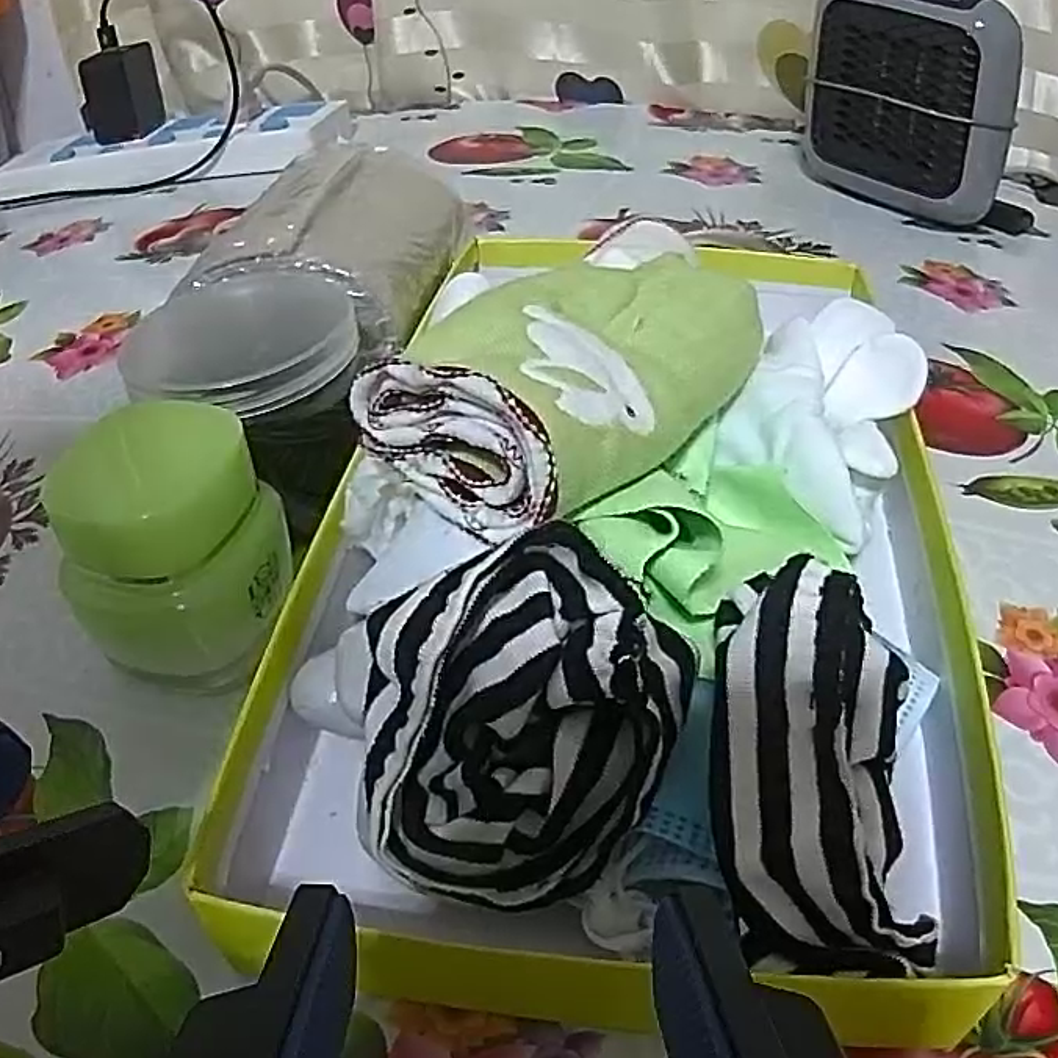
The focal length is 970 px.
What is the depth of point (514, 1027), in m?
0.180
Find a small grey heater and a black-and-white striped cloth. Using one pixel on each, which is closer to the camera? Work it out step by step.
Small grey heater: at (913, 91), depth ≈ 39.5 cm
Black-and-white striped cloth: at (521, 712), depth ≈ 17.0 cm
Depths: 17.0 < 39.5
Closer to the camera: black-and-white striped cloth
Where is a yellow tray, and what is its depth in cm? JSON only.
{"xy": [462, 966], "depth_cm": 16.5}
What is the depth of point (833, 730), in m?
0.158
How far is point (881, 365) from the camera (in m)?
0.247
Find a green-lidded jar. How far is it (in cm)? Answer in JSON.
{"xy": [174, 572], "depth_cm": 21.2}
